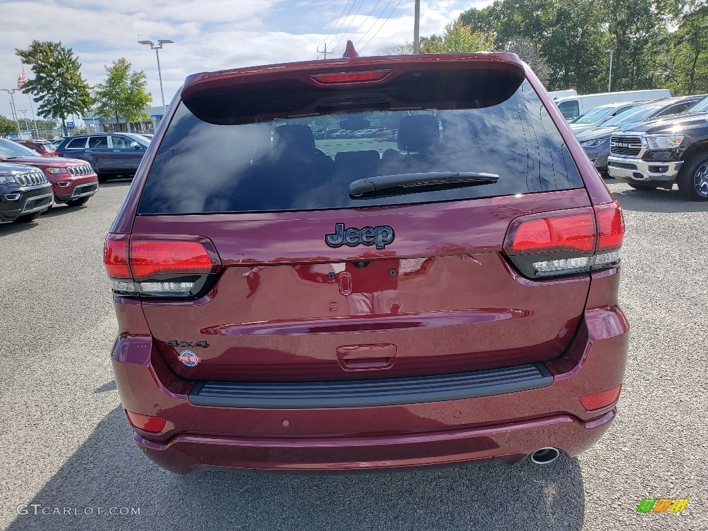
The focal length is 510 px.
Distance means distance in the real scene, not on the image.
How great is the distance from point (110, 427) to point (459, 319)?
7.76 ft

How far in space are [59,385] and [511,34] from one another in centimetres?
7666

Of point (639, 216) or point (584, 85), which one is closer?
point (639, 216)

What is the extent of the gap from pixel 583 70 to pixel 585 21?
5417 millimetres

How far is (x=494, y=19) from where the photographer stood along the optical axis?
77812 mm

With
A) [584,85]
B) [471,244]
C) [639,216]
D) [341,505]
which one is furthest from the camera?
[584,85]

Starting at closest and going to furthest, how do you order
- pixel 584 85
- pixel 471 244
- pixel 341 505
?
pixel 471 244, pixel 341 505, pixel 584 85

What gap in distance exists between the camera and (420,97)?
2.04 metres

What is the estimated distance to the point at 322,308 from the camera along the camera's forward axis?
1.79 metres

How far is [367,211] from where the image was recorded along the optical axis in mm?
1738

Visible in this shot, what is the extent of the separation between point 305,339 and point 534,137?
114 centimetres

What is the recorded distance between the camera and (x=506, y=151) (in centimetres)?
190

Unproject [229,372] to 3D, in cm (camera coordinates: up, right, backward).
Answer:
(-39, -45, -188)

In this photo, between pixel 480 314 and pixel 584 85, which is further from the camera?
pixel 584 85

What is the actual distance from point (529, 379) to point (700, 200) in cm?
917

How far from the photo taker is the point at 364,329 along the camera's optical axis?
5.90 feet

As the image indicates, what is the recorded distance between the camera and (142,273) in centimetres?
184

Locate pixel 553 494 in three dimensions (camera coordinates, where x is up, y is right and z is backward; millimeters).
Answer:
(-1036, 905, -2334)

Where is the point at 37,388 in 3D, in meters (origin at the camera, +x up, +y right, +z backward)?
(-0.87, -2.23, -3.63)

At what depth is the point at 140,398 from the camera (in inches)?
75.0

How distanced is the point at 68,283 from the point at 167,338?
513 cm

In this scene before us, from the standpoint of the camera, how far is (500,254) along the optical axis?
1.77 metres
